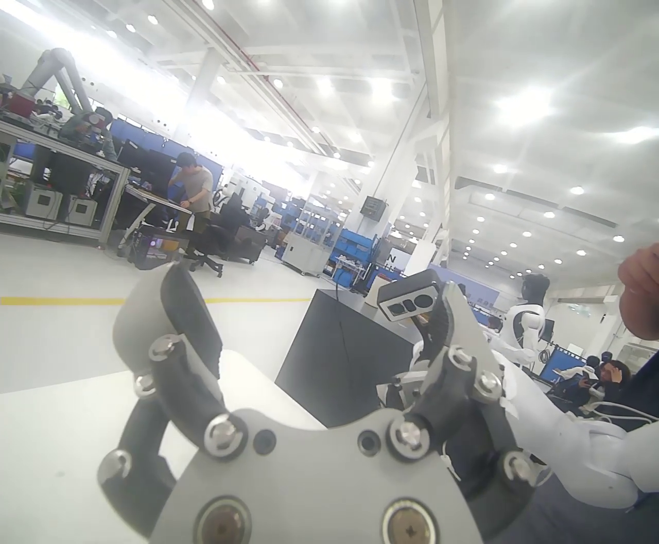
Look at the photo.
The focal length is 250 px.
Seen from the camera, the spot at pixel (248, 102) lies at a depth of 6.7 m.
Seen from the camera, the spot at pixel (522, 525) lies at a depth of 0.4 m.
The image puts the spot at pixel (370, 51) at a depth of 4.2 m.
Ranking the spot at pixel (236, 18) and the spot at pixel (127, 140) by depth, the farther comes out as the spot at pixel (236, 18).
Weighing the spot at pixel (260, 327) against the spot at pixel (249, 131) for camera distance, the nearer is the spot at pixel (260, 327).
